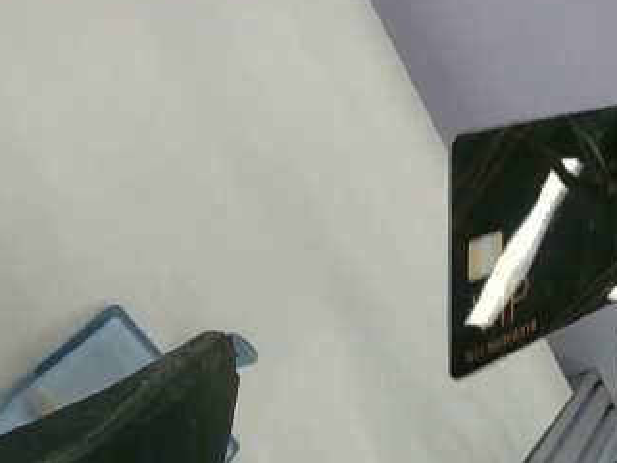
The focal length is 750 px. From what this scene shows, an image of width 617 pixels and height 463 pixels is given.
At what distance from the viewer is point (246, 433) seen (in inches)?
16.95

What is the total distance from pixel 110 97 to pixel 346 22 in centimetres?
33.6

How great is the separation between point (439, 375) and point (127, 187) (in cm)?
28.3

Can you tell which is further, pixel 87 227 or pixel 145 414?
pixel 87 227

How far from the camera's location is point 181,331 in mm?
431

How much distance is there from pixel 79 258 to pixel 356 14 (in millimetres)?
460

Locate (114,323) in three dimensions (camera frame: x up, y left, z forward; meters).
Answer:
(-0.047, 0.096, 0.394)

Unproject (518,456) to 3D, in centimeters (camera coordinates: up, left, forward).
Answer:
(-19.2, -17.8, 61.8)

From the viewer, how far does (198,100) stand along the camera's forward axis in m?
0.531

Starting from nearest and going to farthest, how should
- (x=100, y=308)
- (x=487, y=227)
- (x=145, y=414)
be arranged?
(x=145, y=414) < (x=487, y=227) < (x=100, y=308)

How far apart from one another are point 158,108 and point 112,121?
0.042 metres

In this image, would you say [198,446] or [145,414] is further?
[198,446]

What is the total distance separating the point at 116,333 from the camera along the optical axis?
1.286 ft

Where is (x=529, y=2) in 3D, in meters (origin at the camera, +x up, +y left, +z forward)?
(0.239, -0.230, 0.763)

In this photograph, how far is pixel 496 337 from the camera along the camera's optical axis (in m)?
0.167

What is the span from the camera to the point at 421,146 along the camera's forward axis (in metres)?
0.743

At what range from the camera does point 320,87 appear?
0.653m

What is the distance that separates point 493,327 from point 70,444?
10.1cm

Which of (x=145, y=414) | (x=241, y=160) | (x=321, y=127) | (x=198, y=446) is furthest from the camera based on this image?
(x=321, y=127)

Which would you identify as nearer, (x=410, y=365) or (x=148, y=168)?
(x=148, y=168)

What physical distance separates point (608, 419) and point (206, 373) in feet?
2.464

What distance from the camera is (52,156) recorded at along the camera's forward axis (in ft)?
1.393

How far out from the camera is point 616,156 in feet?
0.589
